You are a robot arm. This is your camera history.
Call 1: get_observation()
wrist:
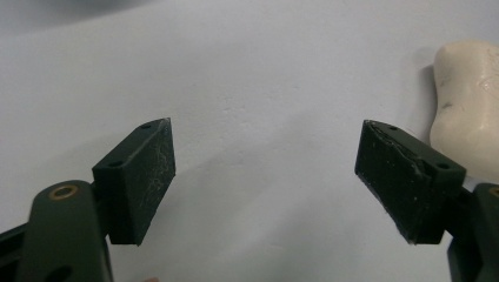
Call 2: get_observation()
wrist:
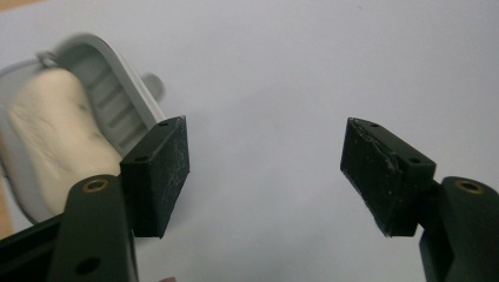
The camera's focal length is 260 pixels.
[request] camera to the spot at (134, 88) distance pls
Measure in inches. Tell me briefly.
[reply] Its depth is about 6.5 in.
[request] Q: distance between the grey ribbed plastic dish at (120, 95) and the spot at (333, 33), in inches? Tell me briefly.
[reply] I'd say 8.2 in.
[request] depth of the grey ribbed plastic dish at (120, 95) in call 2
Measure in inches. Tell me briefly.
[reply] About 6.6 in.
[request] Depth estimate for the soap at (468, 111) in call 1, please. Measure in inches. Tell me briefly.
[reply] Looks like 5.4 in.
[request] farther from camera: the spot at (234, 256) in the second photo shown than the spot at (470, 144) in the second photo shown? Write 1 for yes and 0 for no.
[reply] 0
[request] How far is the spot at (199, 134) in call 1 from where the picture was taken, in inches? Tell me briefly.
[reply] 5.4 in.
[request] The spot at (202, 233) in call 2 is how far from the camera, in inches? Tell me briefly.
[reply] Looks like 7.2 in.
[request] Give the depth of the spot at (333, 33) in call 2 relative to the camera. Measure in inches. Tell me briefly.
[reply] Around 10.2 in.
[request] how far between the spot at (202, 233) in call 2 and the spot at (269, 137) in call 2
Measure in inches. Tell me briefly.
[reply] Best guess: 3.6 in.
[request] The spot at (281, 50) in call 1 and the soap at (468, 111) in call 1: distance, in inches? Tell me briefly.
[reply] I'd say 4.4 in.
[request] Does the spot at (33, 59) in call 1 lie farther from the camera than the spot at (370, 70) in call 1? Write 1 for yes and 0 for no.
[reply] 0
